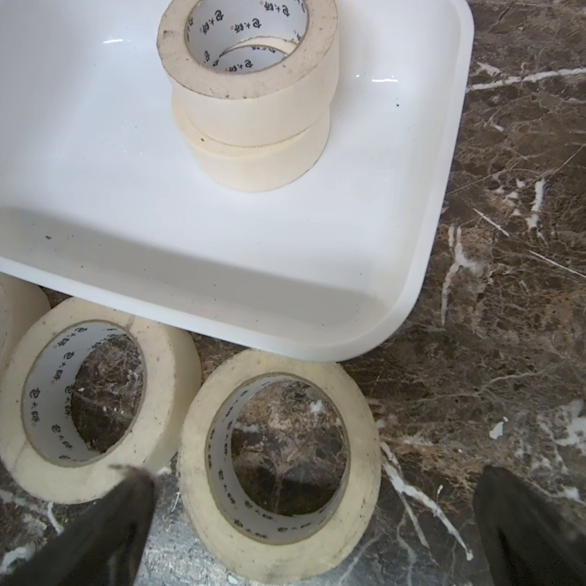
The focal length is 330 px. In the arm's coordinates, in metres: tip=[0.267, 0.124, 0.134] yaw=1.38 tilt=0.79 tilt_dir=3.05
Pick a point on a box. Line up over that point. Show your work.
Box: pixel (50, 154)
Spot straight below the gripper: (338, 447)
Gap right in the image ≈ -0.253 m
Gap up in the image ≈ 0.218 m
Image right, in the arm's axes = (cos(yaw), sin(yaw)) = (cos(1.38), sin(1.38)) = (0.190, 0.982)
Image up, in the arm's axes = (-sin(yaw), cos(yaw)) = (-0.982, 0.190)
Move = gap right × image right + gap up × image up = -0.253 × (0.190, 0.982) + 0.218 × (-0.982, 0.190) = (-0.262, -0.207) m
Target = tip + move = (0.267, 0.124) + (-0.262, -0.207) = (0.005, -0.083) m
Distance to move = √((-0.262)² + (-0.207)²) = 0.334 m
Lined up to begin with (within 0.02 m)? 0.334 ≥ 0.02, so no
